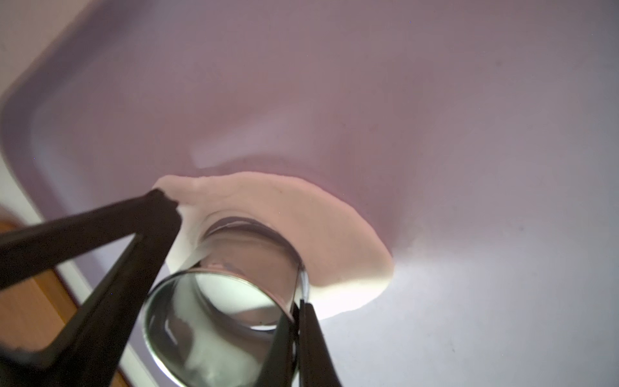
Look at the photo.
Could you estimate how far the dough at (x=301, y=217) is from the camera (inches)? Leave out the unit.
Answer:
4.2
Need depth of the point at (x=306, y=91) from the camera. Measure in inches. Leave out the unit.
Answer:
3.5
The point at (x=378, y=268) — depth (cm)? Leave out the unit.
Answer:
10.6
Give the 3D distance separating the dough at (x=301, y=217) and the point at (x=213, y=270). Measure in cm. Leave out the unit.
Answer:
4.4
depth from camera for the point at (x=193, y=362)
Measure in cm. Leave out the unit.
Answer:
10.7
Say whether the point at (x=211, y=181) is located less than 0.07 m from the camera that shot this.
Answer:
no
